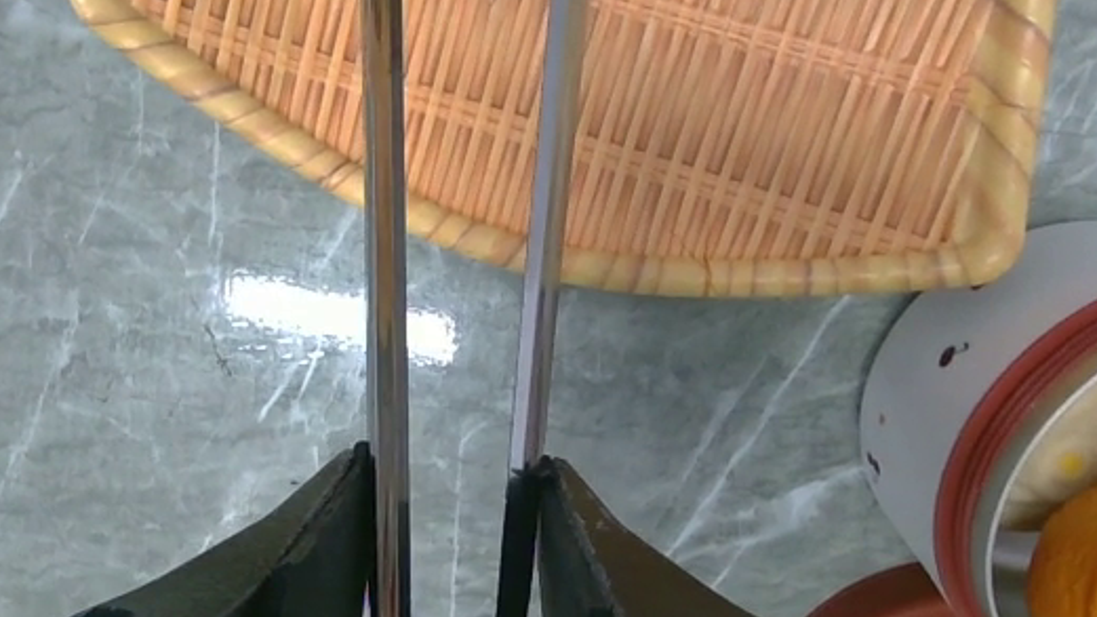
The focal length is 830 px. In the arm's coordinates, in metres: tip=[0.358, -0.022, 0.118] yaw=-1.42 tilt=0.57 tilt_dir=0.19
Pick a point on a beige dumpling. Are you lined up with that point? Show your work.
Beige dumpling: pixel (1093, 443)
Going straight down, the gripper lands at: (483, 323)
Error right in the picture: about 0.153 m
Error up in the picture: about -0.015 m
Picture right, in the arm's axes = (cos(yaw), sin(yaw)) = (cos(-1.42), sin(-1.42)) = (0.150, -0.989)
Picture up, in the arm's axes = (-sin(yaw), cos(yaw)) = (0.989, 0.150)
Move = error right * picture right + error up * picture up = 0.153 * (0.150, -0.989) + (-0.015) * (0.989, 0.150) = (0.008, -0.154) m
Goal = tip + move = (0.358, -0.022) + (0.008, -0.154) = (0.366, -0.176) m
Length of the move = sqrt(0.008^2 + (-0.154)^2) = 0.154 m
Lined up (within 0.02 m)? 0.154 >= 0.02, so no
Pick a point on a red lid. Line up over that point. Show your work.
Red lid: pixel (898, 601)
Going straight down, the gripper lands at: (483, 323)
Error right in the picture: about 0.133 m
Error up in the picture: about -0.087 m
Picture right, in the arm's axes = (cos(yaw), sin(yaw)) = (cos(-1.42), sin(-1.42)) = (0.150, -0.989)
Picture up, in the arm's axes = (-sin(yaw), cos(yaw)) = (0.989, 0.150)
Move = error right * picture right + error up * picture up = 0.133 * (0.150, -0.989) + (-0.087) * (0.989, 0.150) = (-0.066, -0.145) m
Goal = tip + move = (0.358, -0.022) + (-0.066, -0.145) = (0.292, -0.167) m
Length of the move = sqrt((-0.066)^2 + (-0.145)^2) = 0.159 m
Lined up already (within 0.02 m)? 0.159 >= 0.02, so no
